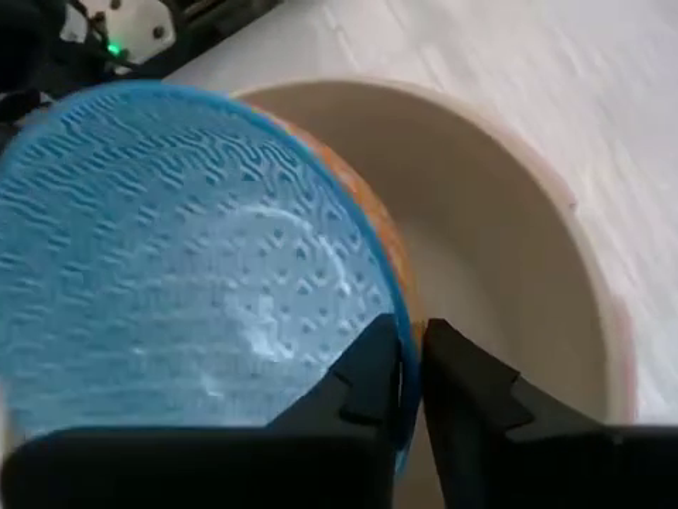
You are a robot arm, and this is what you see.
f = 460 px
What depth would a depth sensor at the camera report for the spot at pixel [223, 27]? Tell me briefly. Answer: It's roughly 326mm from the lens.
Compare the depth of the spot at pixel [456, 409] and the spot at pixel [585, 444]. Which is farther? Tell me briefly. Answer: The spot at pixel [456, 409] is farther.
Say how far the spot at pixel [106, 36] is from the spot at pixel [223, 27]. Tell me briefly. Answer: About 91mm.
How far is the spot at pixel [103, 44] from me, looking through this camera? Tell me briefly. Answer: Approximately 337mm.
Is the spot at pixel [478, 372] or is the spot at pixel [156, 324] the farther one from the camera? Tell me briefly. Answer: The spot at pixel [156, 324] is the more distant one.
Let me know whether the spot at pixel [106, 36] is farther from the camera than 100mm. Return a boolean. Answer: true
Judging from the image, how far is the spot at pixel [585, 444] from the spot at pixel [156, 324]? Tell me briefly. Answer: ~145mm
